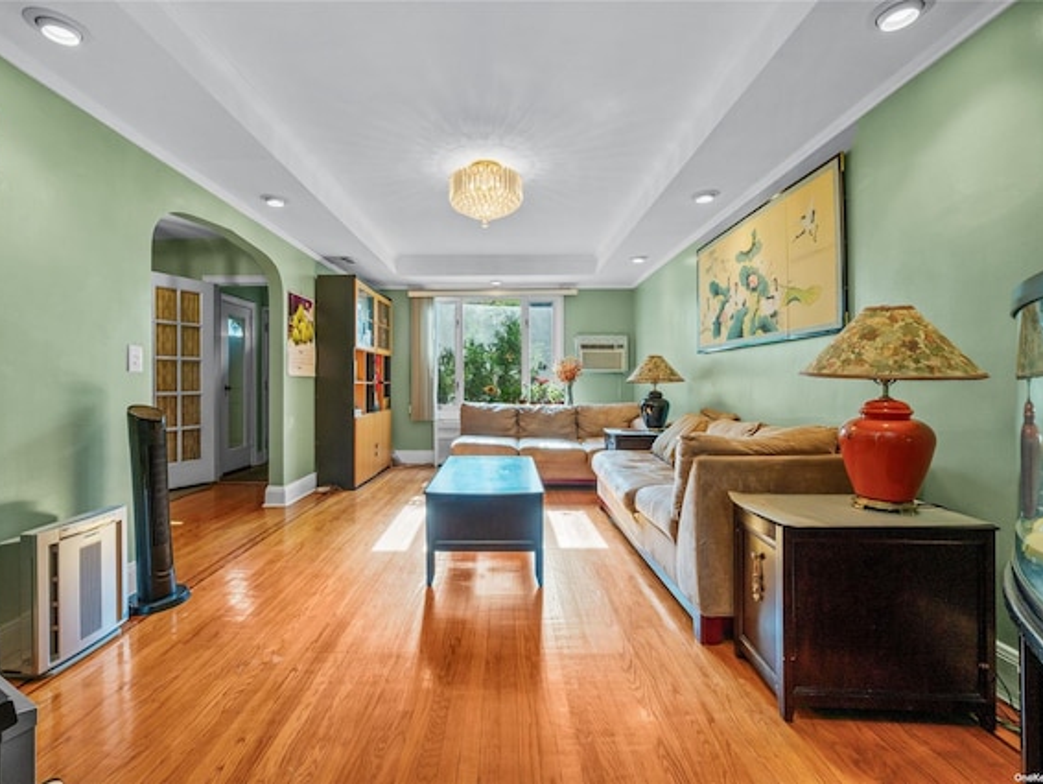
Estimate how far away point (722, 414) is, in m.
4.010
